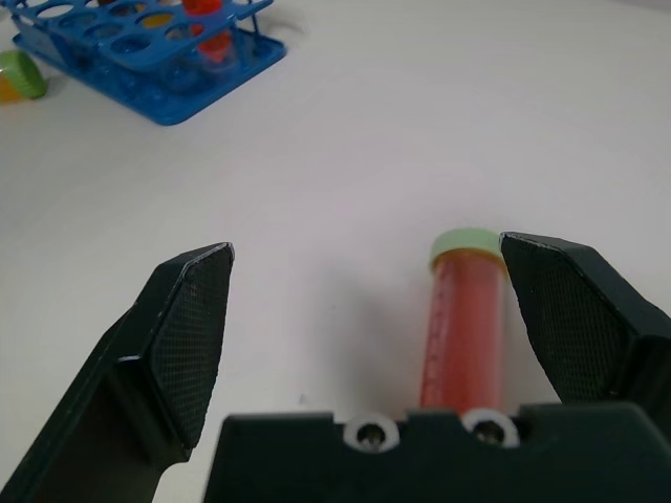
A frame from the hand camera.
What is the depth value of the spot at pixel (x=460, y=336)? Answer: Along the camera's viewing axis, the spot at pixel (x=460, y=336) is 14.8 centimeters out.
What is the depth value of the red tube located at (x=461, y=324)? Answer: Along the camera's viewing axis, the red tube located at (x=461, y=324) is 15.1 centimeters out.
What is the depth value of the spot at pixel (x=268, y=101)? Answer: Along the camera's viewing axis, the spot at pixel (x=268, y=101) is 29.2 centimeters out.
What is the depth value of the spot at pixel (x=145, y=138)? Answer: Along the camera's viewing axis, the spot at pixel (x=145, y=138) is 28.0 centimeters out.
What is the depth value of the spot at pixel (x=231, y=119)? Answer: Along the camera's viewing axis, the spot at pixel (x=231, y=119) is 28.4 centimeters out.
What is the depth value of the spot at pixel (x=354, y=402)? Answer: Along the camera's viewing axis, the spot at pixel (x=354, y=402) is 15.7 centimeters out.
closest to cam between the spot at pixel (x=212, y=260) and the spot at pixel (x=224, y=91)? Answer: Between the spot at pixel (x=212, y=260) and the spot at pixel (x=224, y=91), the one closer to the camera is the spot at pixel (x=212, y=260).
